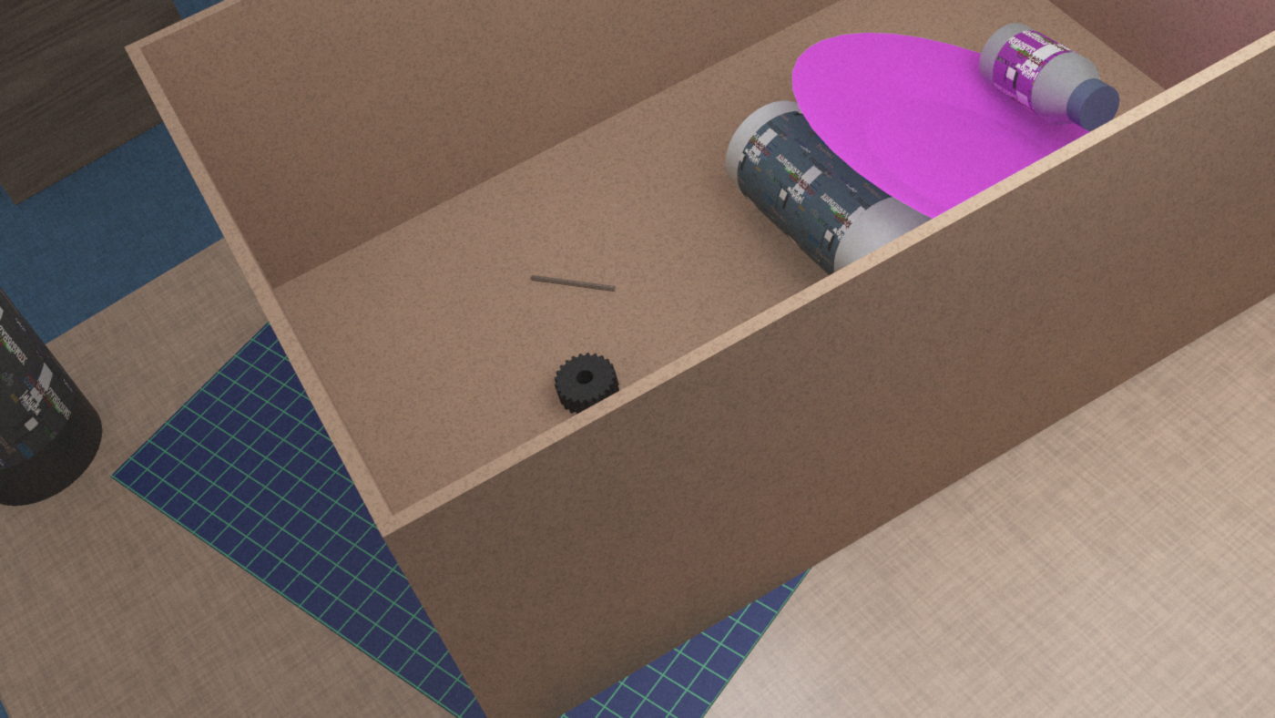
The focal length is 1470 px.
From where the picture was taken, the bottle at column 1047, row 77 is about 92.3 cm away.
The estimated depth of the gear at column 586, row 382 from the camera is 92.4 cm.
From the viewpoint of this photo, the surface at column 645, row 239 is 99.4 cm away.
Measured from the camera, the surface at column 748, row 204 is 99.8 cm away.
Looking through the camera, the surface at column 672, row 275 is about 97.0 cm away.
